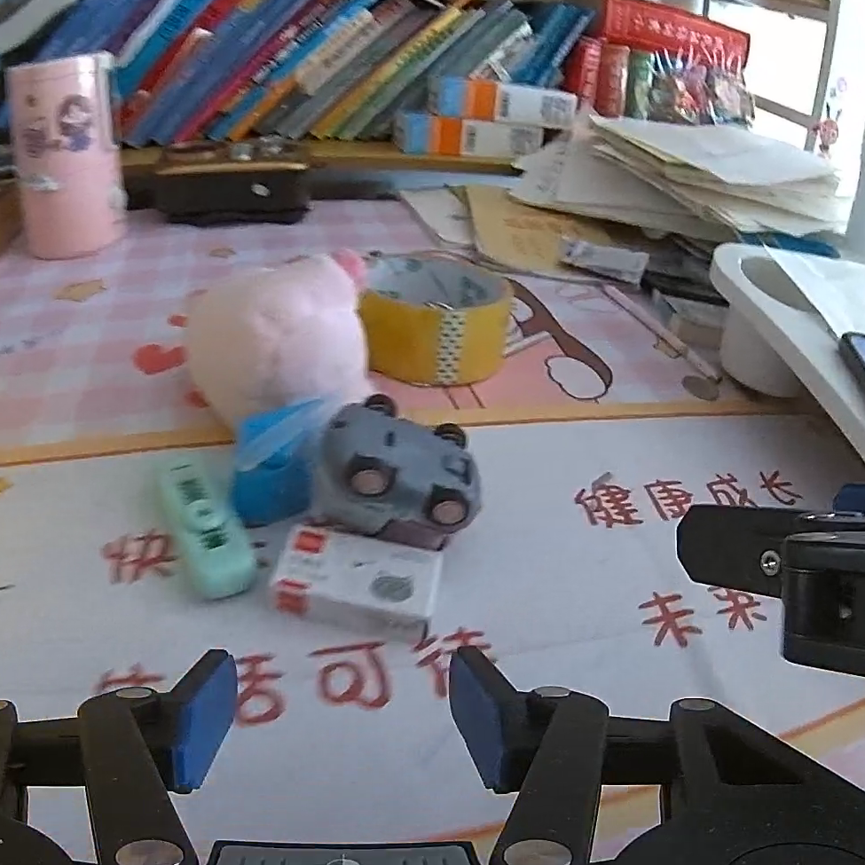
**Question:** Were the photo printed and hung upside down on a wall, which of the grey toy car at x=401, y=471 or the yellow tape roll at x=436, y=326 would be seen nearer the floor?
[a] the grey toy car
[b] the yellow tape roll
**Answer:** b

**Question:** Suppose the pink plush pig at x=277, y=334 and the yellow tape roll at x=436, y=326 swapped spots. In the image, which side of the pink plush pig at x=277, y=334 would the yellow tape roll at x=436, y=326 then be on: right or left?
[a] right
[b] left
**Answer:** b

**Question:** A person stands in front of the camera, facing it. Which of their hands, right or left, is farther from the mint green case at x=206, y=529?
[a] left
[b] right
**Answer:** a

